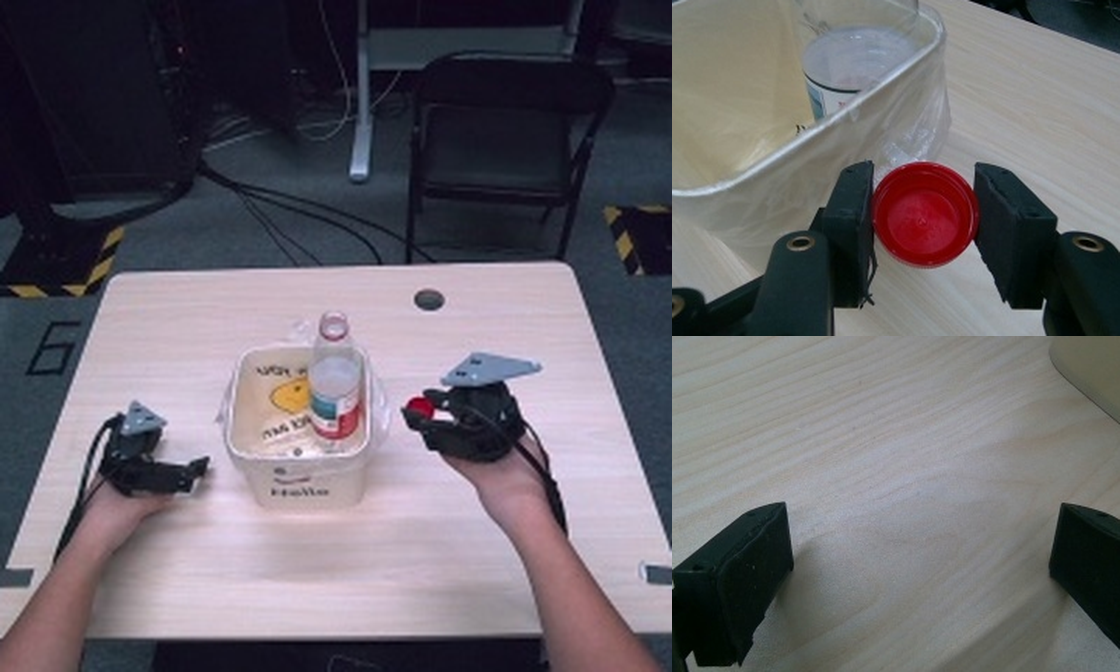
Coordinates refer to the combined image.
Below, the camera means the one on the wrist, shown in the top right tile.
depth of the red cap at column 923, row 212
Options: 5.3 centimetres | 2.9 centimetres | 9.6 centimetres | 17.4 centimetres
9.6 centimetres

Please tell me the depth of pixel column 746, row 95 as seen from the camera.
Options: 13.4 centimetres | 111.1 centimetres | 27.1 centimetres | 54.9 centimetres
27.1 centimetres

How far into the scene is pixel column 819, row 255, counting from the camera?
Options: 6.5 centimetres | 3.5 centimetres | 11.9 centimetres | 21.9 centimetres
6.5 centimetres

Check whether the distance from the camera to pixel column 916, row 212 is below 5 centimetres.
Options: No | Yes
No

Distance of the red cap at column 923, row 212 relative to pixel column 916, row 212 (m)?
0.002 metres

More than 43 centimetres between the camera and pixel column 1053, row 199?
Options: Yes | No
No

